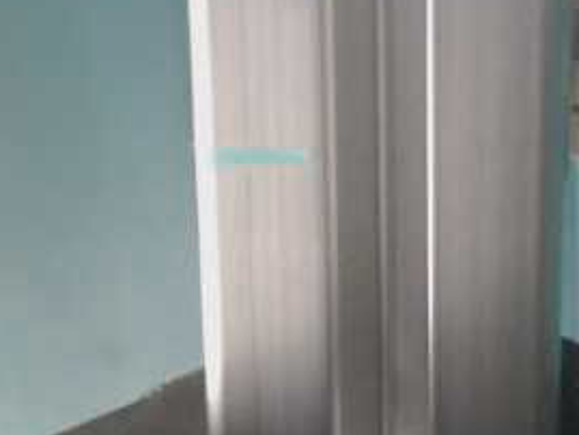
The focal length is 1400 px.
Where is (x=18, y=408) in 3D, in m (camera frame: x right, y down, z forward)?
(-0.099, 0.070, 0.519)

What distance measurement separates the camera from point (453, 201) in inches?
4.14

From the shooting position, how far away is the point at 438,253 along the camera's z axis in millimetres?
106

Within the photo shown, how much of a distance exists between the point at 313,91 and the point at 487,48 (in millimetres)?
13

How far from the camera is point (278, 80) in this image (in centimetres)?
10.4

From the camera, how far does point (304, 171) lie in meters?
0.105

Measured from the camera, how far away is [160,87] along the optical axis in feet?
1.562

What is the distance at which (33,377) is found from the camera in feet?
1.688

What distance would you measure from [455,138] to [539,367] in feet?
0.063

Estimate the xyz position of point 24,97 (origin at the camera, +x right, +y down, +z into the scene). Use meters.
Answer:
(-0.090, -0.040, 0.490)

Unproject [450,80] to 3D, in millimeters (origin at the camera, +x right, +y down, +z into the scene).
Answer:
(12, -10, 103)

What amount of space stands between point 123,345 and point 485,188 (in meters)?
0.407

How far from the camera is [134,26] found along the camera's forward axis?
1.553 ft

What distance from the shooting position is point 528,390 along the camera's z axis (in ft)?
0.353

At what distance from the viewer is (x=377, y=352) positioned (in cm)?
10.9

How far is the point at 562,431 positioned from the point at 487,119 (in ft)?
0.103

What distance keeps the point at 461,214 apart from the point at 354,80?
0.013 m
